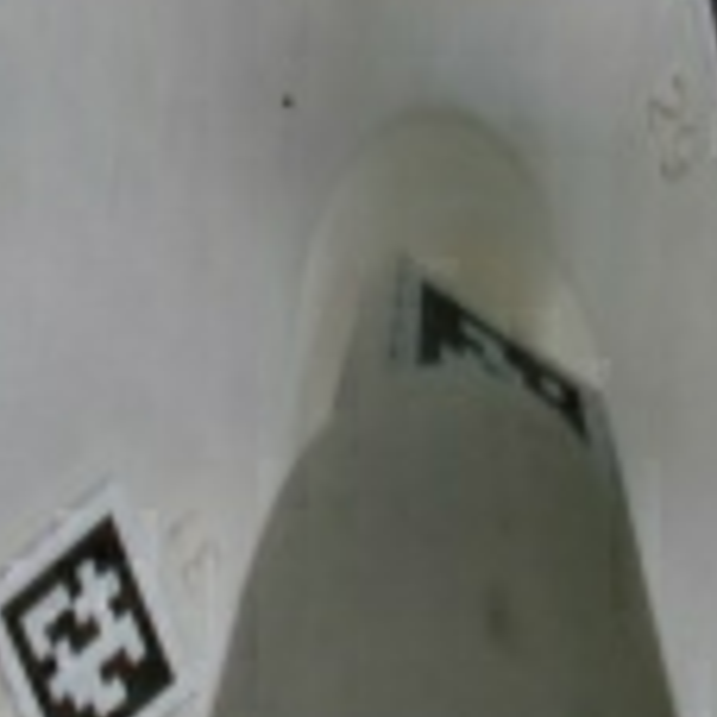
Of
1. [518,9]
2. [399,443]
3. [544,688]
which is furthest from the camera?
[518,9]

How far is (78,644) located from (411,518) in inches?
4.23

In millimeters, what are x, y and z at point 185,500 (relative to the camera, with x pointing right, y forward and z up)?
(-27, 164, -13)

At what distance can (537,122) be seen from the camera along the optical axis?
152mm

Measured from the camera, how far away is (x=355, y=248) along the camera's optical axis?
14.9 centimetres

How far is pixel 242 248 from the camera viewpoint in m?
0.156

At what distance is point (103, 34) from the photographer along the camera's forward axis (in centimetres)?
14.9

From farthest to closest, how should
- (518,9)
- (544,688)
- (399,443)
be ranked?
(518,9), (399,443), (544,688)

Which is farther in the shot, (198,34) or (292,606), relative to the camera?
(198,34)

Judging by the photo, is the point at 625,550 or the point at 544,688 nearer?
the point at 544,688

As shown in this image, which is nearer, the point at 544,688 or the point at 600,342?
the point at 544,688

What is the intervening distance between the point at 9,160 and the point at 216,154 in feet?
0.097

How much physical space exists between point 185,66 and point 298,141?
1.7 centimetres

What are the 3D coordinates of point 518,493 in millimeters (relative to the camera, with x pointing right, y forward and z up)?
(13, 78, -6)

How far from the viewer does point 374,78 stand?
0.493ft

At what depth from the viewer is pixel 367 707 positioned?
0.203 feet

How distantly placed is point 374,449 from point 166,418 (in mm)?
83

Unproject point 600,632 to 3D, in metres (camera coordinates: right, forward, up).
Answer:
(0.017, 0.070, -0.011)

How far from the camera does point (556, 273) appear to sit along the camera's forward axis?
0.153 meters

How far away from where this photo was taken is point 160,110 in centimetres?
15.1

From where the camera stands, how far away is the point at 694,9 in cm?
14.9

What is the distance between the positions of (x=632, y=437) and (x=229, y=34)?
0.245 ft

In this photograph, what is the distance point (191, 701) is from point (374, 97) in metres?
0.065
